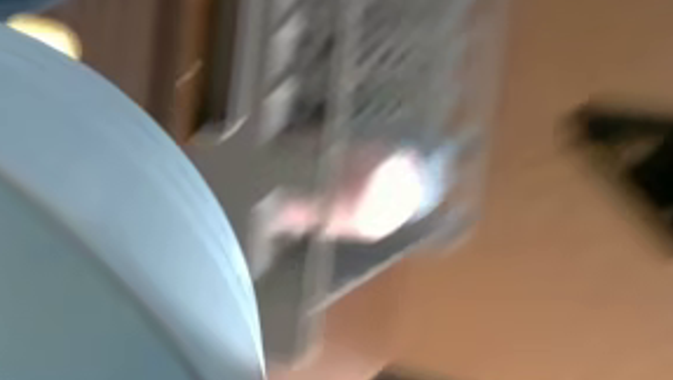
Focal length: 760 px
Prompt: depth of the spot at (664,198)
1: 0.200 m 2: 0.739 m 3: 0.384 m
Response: 3: 0.384 m

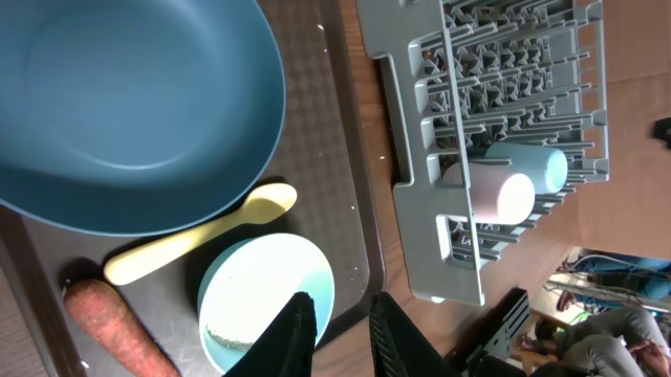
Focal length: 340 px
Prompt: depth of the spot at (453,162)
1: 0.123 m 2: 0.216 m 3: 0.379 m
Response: 3: 0.379 m

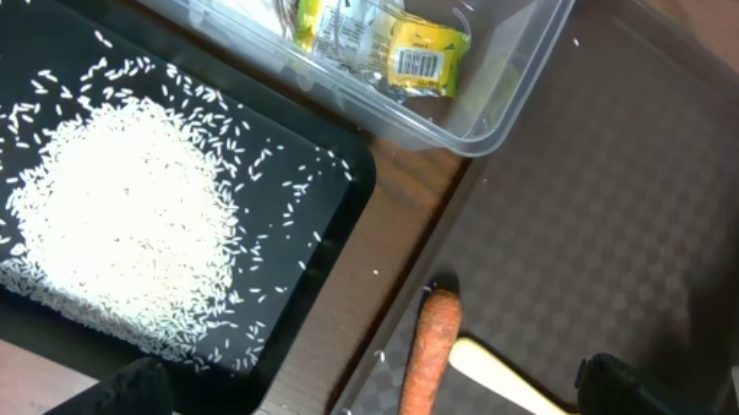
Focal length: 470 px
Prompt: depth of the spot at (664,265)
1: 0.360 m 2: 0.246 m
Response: 1: 0.360 m

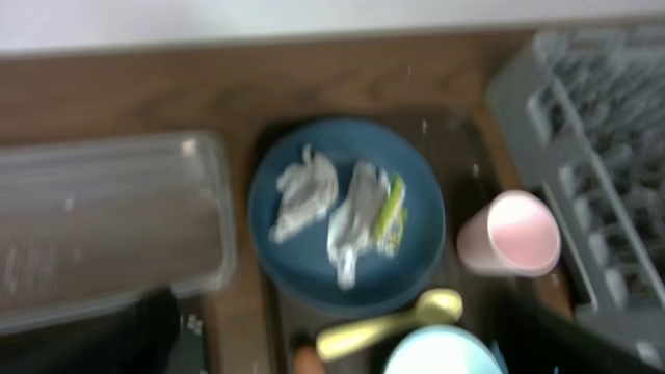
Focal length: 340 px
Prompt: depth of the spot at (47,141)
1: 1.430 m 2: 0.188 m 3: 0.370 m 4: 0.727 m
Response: 3: 0.370 m

